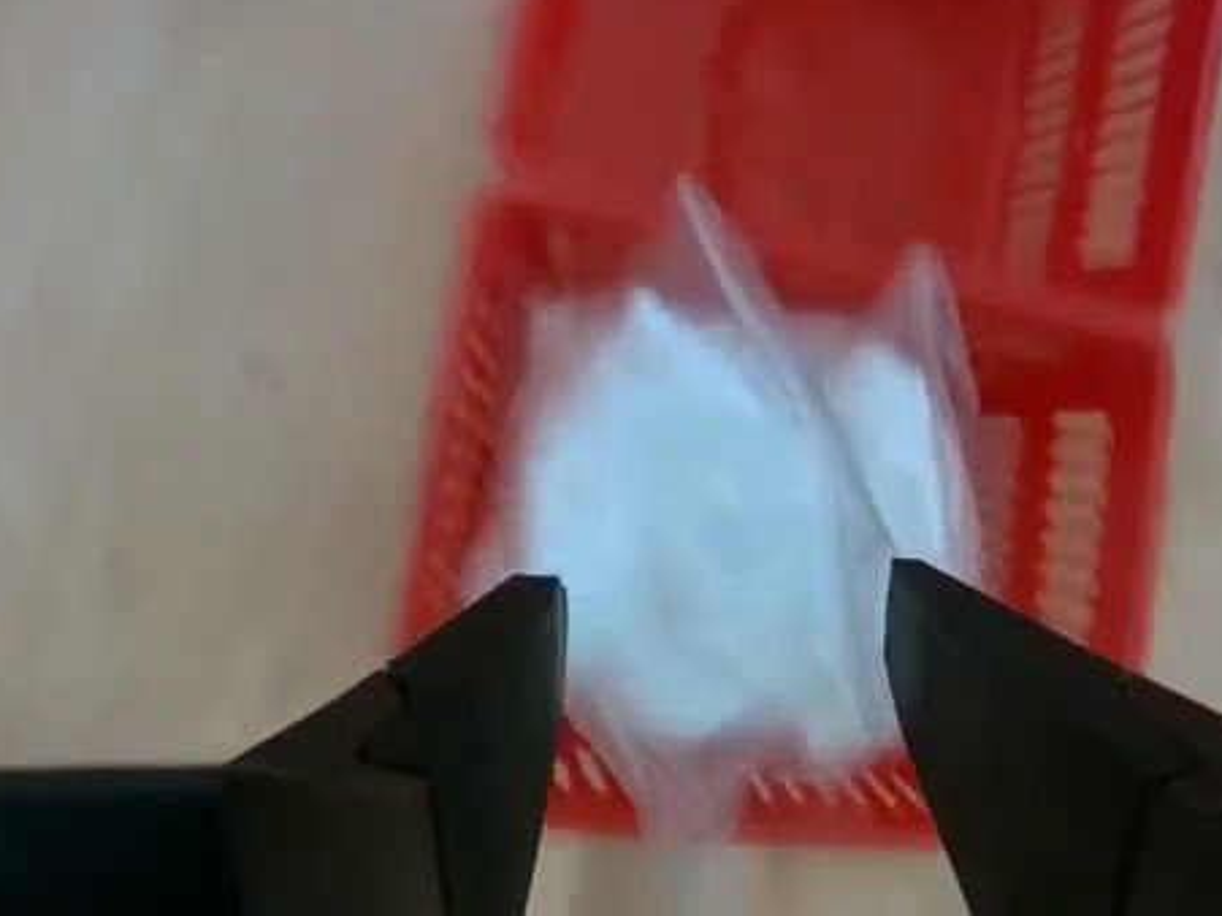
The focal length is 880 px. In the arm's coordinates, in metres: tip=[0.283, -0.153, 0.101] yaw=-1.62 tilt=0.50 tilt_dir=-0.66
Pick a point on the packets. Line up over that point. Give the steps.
Packets: at (713, 508)
Spot straight below the gripper: (621, 559)
Error right in the picture ≈ 0.017 m
Error up in the picture ≈ 0.009 m
Picture right, in the arm's axes = (cos(yaw), sin(yaw)) = (cos(-1.62), sin(-1.62)) = (-0.049, -0.999)
Picture up, in the arm's axes = (-sin(yaw), cos(yaw)) = (0.999, -0.049)
Move = error right × picture right + error up × picture up = 0.017 × (-0.049, -0.999) + 0.009 × (0.999, -0.049) = (0.008, -0.017) m
Goal = tip + move = (0.283, -0.153) + (0.008, -0.017) = (0.291, -0.170) m
Length of the move = √(0.008² + (-0.017)²) = 0.019 m
Lined up to begin with (within 0.02 m)? 0.019 < 0.02, so yes
